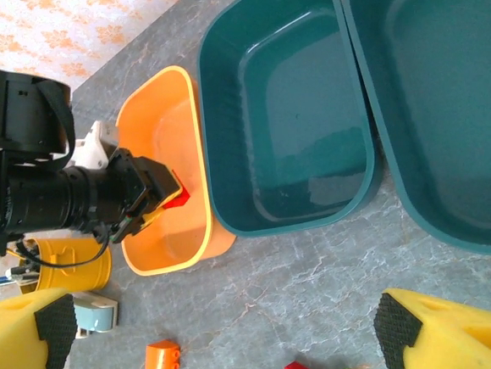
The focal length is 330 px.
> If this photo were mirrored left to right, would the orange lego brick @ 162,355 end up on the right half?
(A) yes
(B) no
A
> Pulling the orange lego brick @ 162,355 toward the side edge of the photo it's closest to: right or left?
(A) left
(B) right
A
